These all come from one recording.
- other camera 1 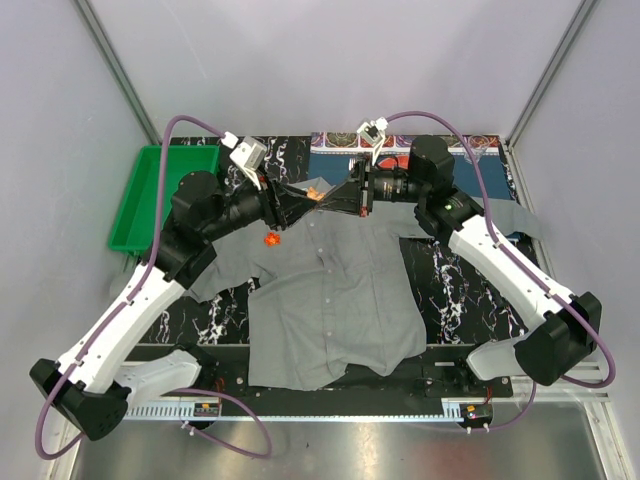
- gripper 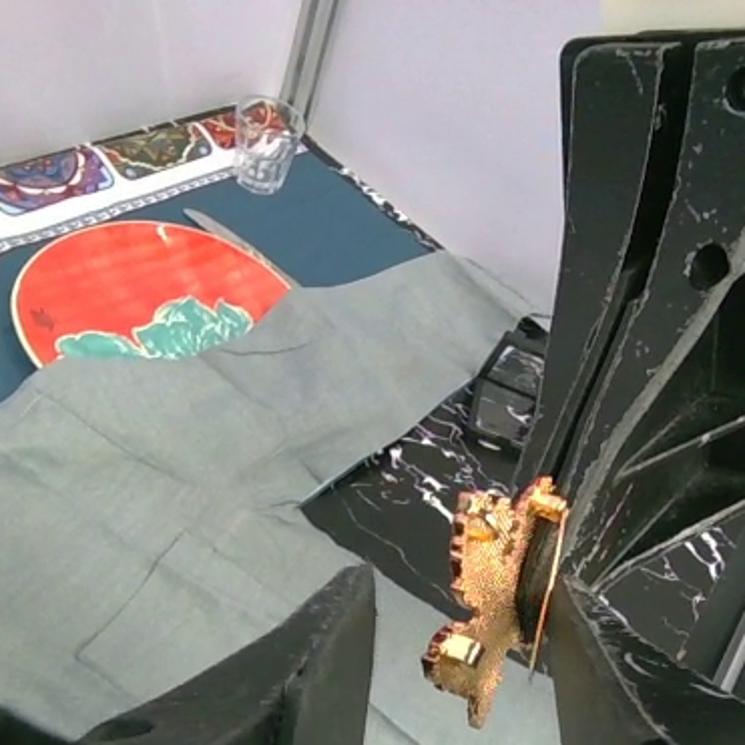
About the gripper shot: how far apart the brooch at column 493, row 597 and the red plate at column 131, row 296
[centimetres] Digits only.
57.0
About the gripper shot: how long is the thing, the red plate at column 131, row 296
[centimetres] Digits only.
21.3
